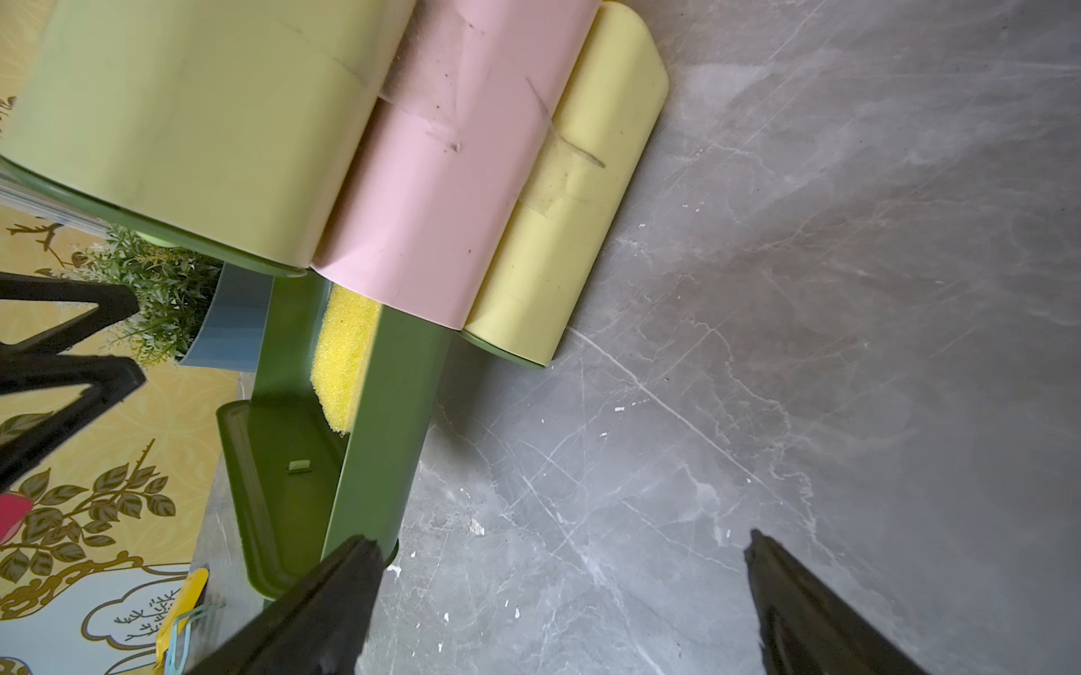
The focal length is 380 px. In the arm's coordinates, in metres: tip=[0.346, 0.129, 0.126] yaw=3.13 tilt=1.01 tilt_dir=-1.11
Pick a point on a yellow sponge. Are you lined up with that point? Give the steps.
Yellow sponge: pixel (351, 319)
Going straight down, the gripper lands at: (699, 533)
Gap right in the image ~ -0.194 m
Gap up in the image ~ 0.123 m
Image right, in the arm's axes = (cos(yaw), sin(yaw)) = (cos(3.13), sin(3.13)) = (-1.000, 0.012)
Image up, in the arm's axes = (-sin(yaw), cos(yaw)) = (-0.012, -1.000)
Move = gap right * image right + gap up * image up = -0.194 * (-1.000, 0.012) + 0.123 * (-0.012, -1.000) = (0.193, -0.125) m
Goal = tip + move = (0.346, 0.129) + (0.193, -0.125) = (0.539, 0.004) m
Length of the move = sqrt(0.193**2 + (-0.125)**2) = 0.230 m
Lined up (within 0.02 m)? 0.230 >= 0.02, so no
